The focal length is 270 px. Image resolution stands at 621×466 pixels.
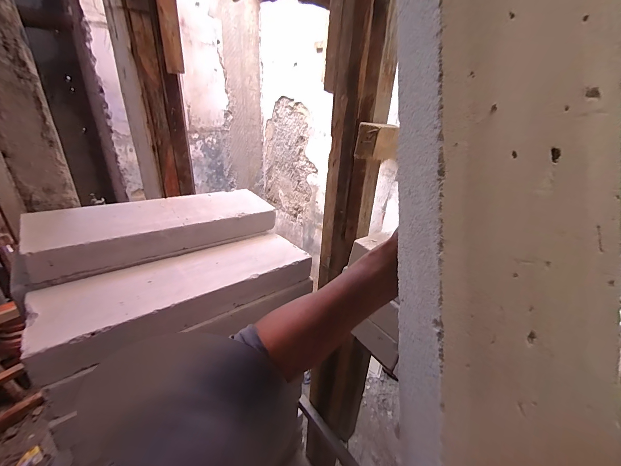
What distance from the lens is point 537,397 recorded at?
25.2 cm

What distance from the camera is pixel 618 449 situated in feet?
3.775

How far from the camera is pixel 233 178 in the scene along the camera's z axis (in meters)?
2.460

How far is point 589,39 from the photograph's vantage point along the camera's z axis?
9.82 inches

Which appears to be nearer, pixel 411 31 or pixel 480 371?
pixel 480 371

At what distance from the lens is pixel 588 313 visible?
258 millimetres

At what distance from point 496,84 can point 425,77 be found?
0.058m

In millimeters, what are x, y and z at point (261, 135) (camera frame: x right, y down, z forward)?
(-450, -888, 2487)

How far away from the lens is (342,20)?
0.530 meters

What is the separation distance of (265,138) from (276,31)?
0.795 m

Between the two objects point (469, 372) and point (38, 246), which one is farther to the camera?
point (38, 246)

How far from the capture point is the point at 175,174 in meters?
1.054

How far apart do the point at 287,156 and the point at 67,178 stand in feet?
5.728

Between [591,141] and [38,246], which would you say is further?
[38,246]

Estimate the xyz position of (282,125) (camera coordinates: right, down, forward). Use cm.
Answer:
(-23.7, -89.3, 228.1)

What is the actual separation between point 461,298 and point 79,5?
2291 millimetres

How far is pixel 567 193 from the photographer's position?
0.251m

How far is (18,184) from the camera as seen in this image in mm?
653

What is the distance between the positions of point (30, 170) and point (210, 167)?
1.698 m

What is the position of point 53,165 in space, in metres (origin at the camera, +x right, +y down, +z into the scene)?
(-0.639, -0.167, 0.680)

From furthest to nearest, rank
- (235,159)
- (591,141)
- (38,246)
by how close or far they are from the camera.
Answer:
1. (235,159)
2. (38,246)
3. (591,141)

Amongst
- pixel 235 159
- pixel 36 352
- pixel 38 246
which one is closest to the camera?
pixel 36 352

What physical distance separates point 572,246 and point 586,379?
13.0 cm
